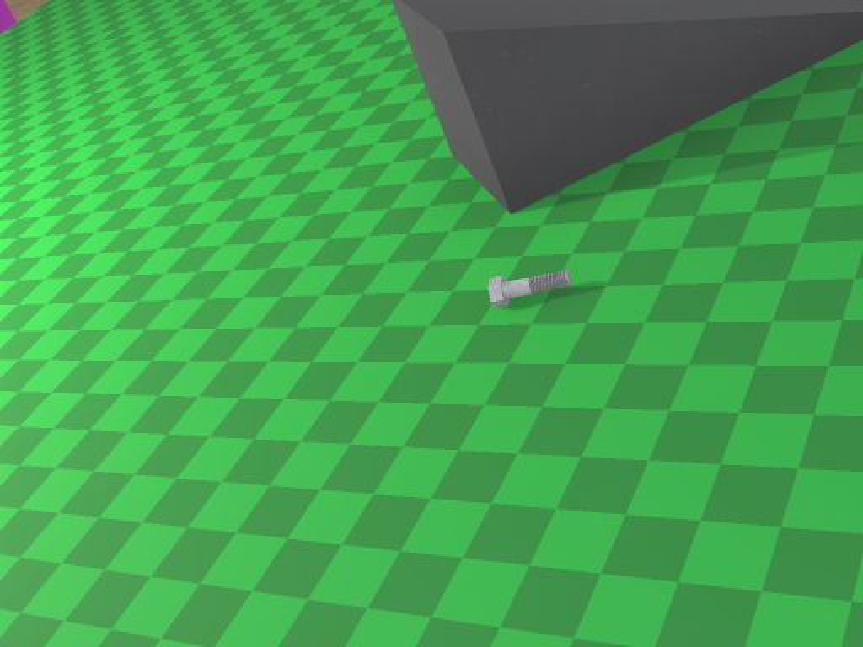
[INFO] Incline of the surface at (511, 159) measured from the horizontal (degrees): 90
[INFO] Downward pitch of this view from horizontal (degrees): 31
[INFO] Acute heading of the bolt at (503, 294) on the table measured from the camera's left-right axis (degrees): 10
